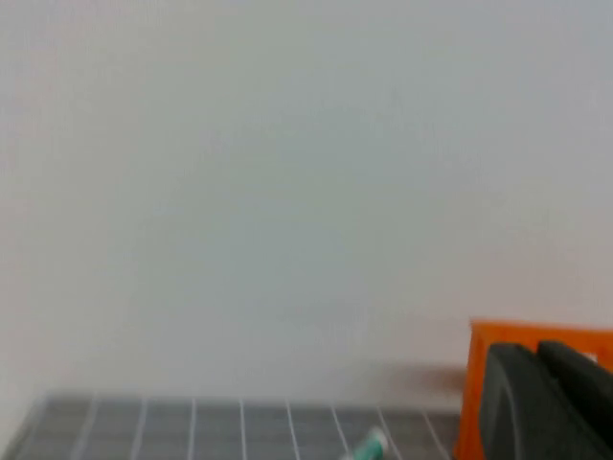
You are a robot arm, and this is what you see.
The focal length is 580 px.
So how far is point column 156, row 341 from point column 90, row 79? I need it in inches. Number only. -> 10.5
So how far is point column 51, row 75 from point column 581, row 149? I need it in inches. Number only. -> 20.4
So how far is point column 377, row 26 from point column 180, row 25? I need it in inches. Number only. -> 7.1
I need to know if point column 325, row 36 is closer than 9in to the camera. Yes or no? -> No.
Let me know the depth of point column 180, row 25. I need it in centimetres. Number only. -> 52.1
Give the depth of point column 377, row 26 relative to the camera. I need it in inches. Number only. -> 21.3
